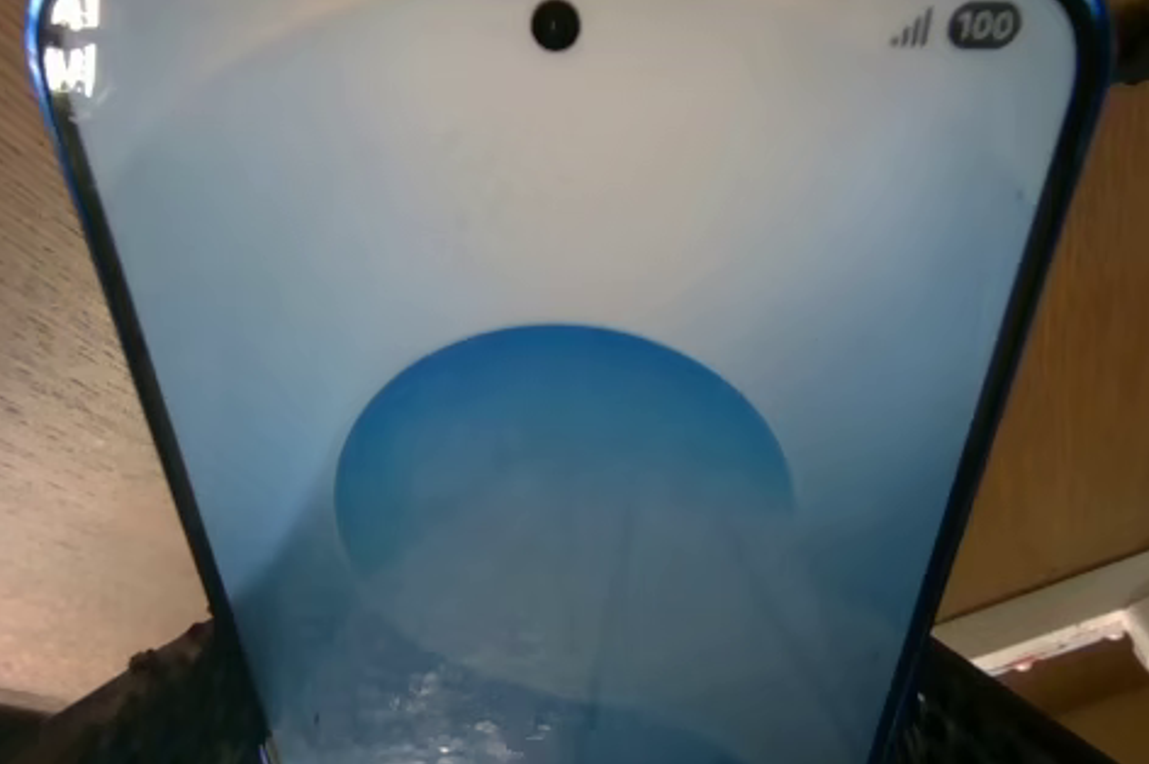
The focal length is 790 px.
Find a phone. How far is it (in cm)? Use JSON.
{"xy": [570, 229], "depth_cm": 6.1}
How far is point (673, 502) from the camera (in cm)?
7.3
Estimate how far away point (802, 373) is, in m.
0.066
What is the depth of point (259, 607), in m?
0.082
